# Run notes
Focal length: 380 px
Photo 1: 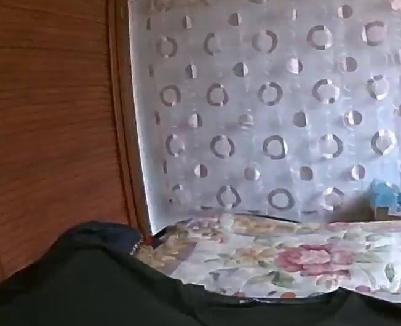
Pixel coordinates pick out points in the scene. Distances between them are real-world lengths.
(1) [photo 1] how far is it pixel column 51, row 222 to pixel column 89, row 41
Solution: 0.63 metres
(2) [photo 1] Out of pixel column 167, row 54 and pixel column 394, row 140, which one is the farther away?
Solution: pixel column 167, row 54
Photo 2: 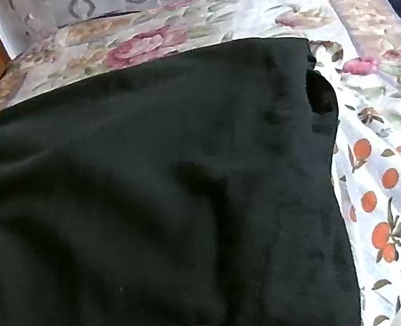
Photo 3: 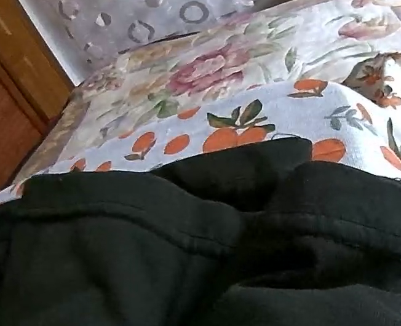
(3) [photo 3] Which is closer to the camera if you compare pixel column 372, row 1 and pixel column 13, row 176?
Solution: pixel column 372, row 1
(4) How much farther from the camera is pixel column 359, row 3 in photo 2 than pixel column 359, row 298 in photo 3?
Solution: 0.89 metres
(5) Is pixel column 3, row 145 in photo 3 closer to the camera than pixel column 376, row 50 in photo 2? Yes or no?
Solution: no
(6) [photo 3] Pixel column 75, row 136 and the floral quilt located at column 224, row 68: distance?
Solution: 0.48 metres
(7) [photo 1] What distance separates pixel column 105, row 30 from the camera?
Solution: 1.36 metres
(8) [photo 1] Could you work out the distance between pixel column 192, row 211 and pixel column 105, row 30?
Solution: 1.37 metres
